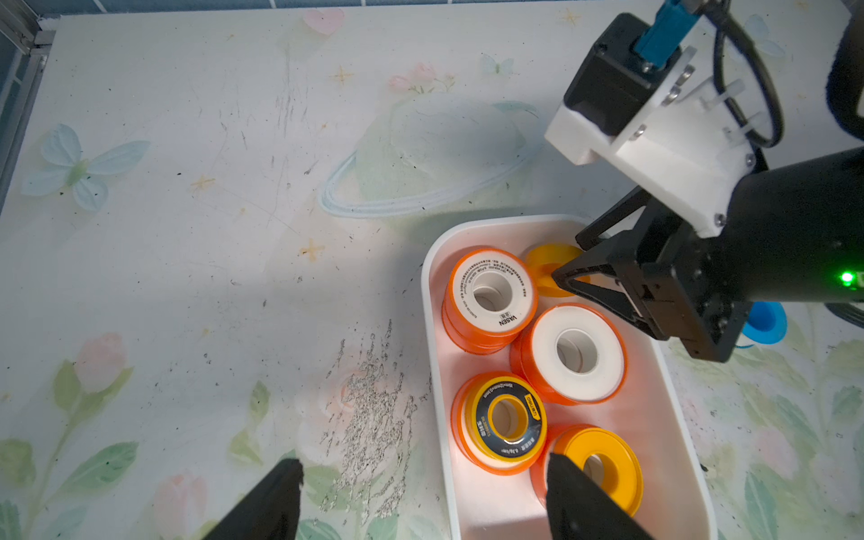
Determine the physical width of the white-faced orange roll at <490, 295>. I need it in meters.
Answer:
about 0.084 m
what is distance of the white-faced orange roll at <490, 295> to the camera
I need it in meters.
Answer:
about 0.257 m
